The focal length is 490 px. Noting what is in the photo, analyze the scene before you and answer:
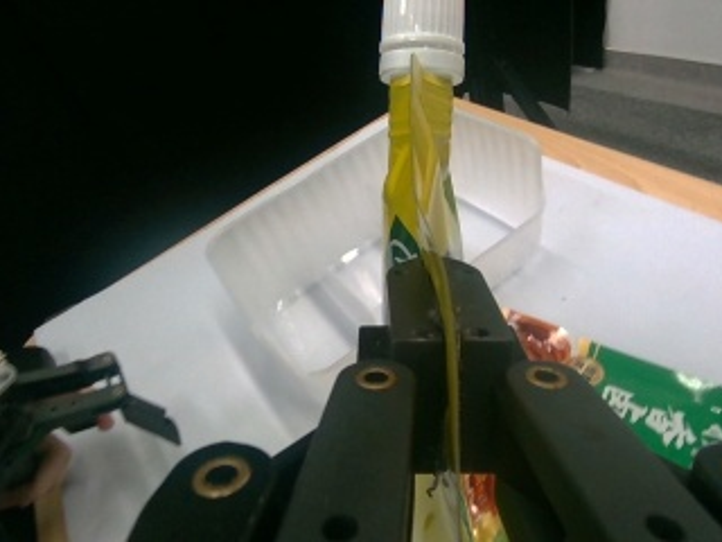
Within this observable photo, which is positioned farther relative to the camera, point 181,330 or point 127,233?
point 127,233

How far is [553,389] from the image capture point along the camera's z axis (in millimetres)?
67

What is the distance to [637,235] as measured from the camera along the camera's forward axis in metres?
0.371

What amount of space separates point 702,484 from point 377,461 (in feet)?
0.120

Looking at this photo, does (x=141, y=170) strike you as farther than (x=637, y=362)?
Yes

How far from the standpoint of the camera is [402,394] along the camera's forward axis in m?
0.068

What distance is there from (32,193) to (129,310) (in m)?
0.838

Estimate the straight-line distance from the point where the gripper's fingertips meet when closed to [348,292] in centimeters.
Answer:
31.6

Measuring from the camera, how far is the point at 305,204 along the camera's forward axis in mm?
410

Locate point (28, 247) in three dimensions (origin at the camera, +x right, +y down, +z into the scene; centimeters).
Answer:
(-78.3, -5.6, 119.2)

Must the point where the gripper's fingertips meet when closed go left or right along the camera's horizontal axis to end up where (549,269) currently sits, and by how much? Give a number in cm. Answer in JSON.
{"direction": "right", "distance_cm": 13.2}

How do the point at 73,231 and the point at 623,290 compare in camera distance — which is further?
the point at 73,231

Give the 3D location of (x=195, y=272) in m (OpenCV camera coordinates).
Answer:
(-0.171, 0.001, 0.517)

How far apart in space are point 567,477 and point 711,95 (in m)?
1.876

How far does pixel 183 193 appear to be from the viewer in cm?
135.1

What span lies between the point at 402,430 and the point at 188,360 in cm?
40.5

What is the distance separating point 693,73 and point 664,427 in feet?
5.636

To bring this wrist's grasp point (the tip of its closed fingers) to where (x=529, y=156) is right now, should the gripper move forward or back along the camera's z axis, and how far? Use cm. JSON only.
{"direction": "forward", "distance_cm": 24.7}

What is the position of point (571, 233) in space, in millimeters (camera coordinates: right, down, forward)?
(174, -31, 394)

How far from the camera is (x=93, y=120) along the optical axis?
3.743 feet

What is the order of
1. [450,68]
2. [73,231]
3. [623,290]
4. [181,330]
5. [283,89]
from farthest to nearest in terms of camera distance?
[283,89]
[73,231]
[181,330]
[623,290]
[450,68]

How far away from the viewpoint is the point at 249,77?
1.287 metres

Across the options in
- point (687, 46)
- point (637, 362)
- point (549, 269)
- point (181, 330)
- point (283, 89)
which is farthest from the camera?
point (687, 46)

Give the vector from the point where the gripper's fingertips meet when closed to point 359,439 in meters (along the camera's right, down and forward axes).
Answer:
(-0.015, 0.014, -0.053)

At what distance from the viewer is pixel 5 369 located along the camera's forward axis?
0.812 ft

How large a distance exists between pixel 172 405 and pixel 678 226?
0.422m

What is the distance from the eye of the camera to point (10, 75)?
3.351ft
